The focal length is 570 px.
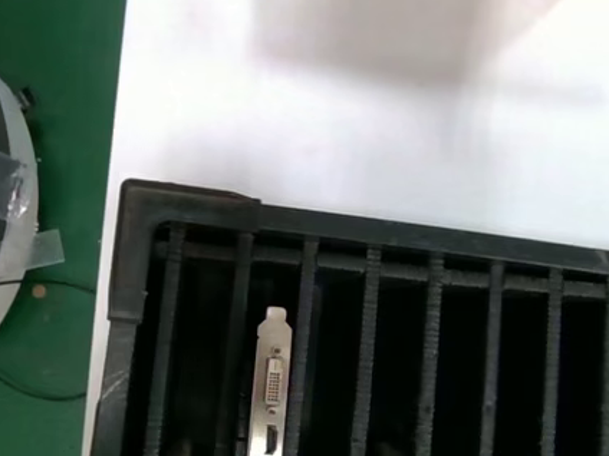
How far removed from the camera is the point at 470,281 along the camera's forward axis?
34.1 cm

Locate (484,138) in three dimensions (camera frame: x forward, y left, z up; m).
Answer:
(0.504, -0.155, 0.077)

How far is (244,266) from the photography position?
0.306 m

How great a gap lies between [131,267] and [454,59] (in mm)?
356

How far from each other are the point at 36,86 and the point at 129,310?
988mm

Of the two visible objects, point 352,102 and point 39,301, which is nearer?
point 352,102

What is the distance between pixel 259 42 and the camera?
47.4cm

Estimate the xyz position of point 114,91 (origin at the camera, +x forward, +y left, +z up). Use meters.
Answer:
(1.124, 0.388, 0.280)

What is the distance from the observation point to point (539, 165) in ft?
1.677

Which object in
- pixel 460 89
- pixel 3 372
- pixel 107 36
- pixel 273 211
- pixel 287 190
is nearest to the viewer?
pixel 273 211

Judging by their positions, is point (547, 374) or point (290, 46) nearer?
point (547, 374)

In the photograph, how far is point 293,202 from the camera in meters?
0.460

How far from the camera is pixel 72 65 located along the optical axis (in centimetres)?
111.6

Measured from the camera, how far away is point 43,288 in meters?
1.046

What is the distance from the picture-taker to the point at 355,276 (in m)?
0.338

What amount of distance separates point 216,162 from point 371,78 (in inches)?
6.02

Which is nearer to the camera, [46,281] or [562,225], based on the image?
[562,225]

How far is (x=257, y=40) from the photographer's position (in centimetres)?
47.4

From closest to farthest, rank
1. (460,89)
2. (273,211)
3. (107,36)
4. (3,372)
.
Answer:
(273,211)
(460,89)
(3,372)
(107,36)

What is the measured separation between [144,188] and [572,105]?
40.9 centimetres

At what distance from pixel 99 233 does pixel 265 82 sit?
0.724 metres

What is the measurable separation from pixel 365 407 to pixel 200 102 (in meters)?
0.277

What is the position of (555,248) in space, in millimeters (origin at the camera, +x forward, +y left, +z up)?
(336, -143, -12)
